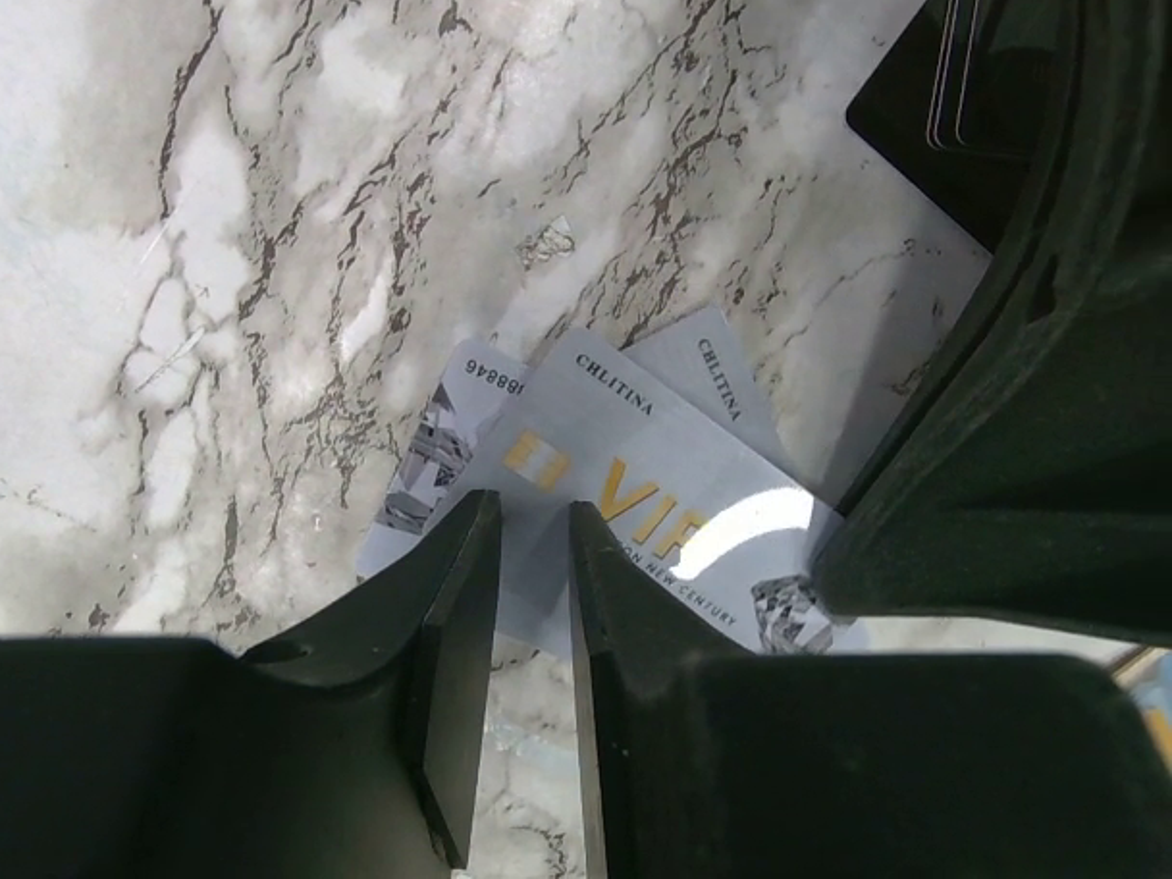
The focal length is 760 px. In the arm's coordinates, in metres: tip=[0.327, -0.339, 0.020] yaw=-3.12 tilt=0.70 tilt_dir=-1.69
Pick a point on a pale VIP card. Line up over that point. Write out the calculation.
Pale VIP card: at (706, 517)
Going straight down, the gripper lands at: (526, 512)
Gap right in the image ≈ 0.037 m
Gap up in the image ≈ -0.002 m
Image right, in the arm's axes = (cos(yaw), sin(yaw)) = (cos(-3.12), sin(-3.12)) = (-1.000, -0.022)
Image up, in the arm's axes = (-sin(yaw), cos(yaw)) = (0.022, -1.000)
Move = gap right · image right + gap up · image up = 0.037 · (-1.000, -0.022) + (-0.002) · (0.022, -1.000) = (-0.037, 0.001) m
Target = tip + move = (0.327, -0.339) + (-0.037, 0.001) = (0.290, -0.338) m
Length of the move = √((-0.037)² + 0.001²) = 0.037 m
Lined up before the move (within 0.02 m)? 0.037 ≥ 0.02, so no
